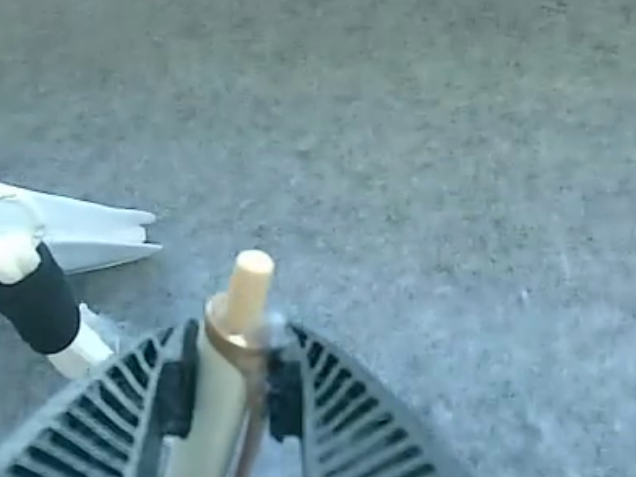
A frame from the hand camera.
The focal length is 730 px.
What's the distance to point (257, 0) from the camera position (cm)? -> It's about 46.1 cm away.
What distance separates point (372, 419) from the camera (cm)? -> Approximately 10.4 cm.
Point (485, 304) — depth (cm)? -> 30.0 cm.
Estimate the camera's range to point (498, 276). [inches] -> Its depth is about 12.1 in.
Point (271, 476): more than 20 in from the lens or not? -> No.
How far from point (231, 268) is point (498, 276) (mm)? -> Estimated: 117 mm.
